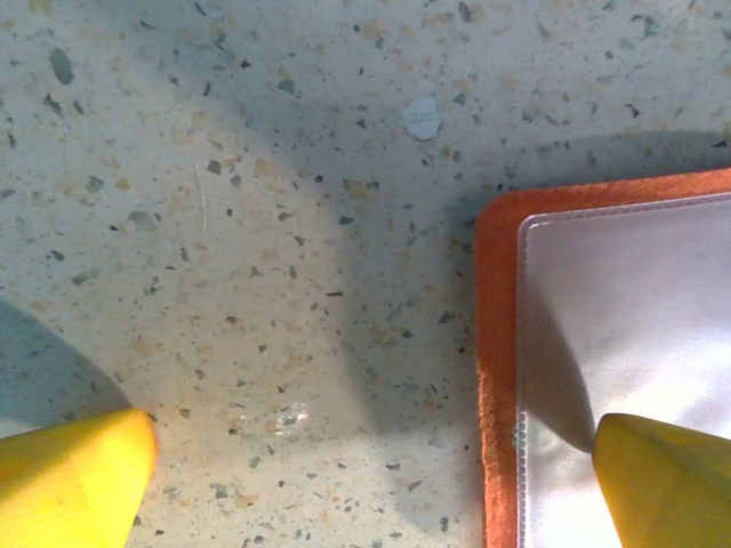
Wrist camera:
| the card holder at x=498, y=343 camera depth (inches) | 3.7 |
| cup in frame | no |
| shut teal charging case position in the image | shut teal charging case not found |
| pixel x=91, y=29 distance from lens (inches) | 2.9 |
